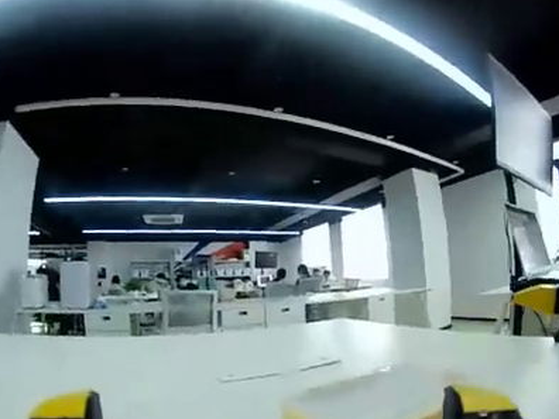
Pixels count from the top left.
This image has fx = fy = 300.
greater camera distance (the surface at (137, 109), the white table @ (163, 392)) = surface at (137, 109)
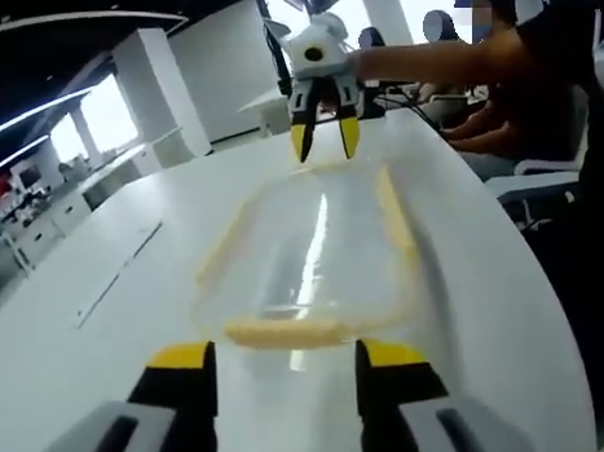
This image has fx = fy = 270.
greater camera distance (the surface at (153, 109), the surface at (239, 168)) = surface at (153, 109)
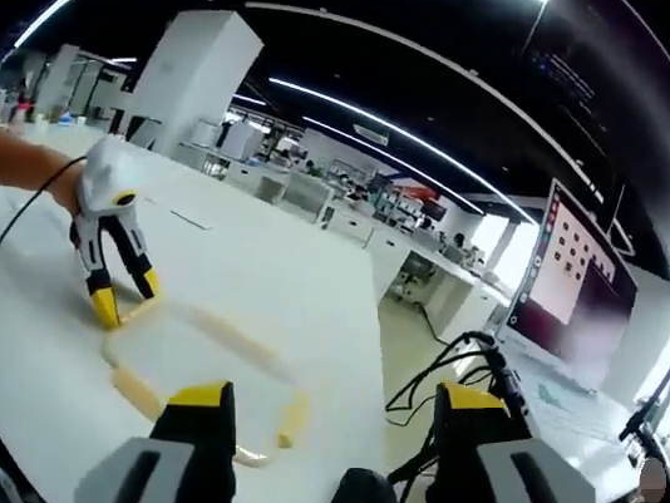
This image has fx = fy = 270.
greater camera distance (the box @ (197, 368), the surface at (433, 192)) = surface at (433, 192)
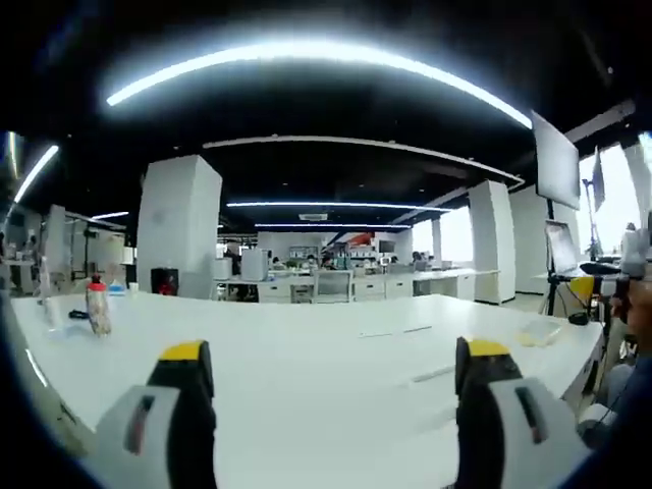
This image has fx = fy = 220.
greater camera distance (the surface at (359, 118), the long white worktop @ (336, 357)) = surface at (359, 118)
